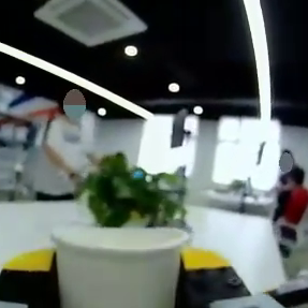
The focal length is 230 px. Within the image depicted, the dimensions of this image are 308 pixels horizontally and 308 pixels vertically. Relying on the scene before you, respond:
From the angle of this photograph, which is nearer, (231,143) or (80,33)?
(80,33)

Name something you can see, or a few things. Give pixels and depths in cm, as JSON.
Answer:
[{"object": "white paper cup", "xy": [119, 307], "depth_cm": 7.2}, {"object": "plant", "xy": [128, 194], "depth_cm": 66.5}]

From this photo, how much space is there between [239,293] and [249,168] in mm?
5472

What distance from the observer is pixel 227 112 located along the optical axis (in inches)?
216.97

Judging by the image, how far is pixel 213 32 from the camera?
104.98 inches

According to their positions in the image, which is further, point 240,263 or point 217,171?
point 217,171

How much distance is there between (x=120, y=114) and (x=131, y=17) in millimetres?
4726

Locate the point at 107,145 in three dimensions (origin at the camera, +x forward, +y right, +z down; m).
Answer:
(6.779, -1.379, -0.258)

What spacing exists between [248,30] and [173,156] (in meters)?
3.888

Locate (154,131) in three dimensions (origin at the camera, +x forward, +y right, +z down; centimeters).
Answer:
(624.8, 0.7, -61.1)

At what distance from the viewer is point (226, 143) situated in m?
5.406

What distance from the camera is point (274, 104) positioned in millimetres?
4566

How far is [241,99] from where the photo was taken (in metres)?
4.668

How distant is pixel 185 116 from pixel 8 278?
2.093 metres

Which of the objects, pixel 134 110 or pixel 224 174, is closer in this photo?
pixel 224 174

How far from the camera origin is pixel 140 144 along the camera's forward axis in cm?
635.5

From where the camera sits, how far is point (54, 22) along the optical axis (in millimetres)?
2072

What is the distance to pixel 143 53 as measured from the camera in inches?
137.11
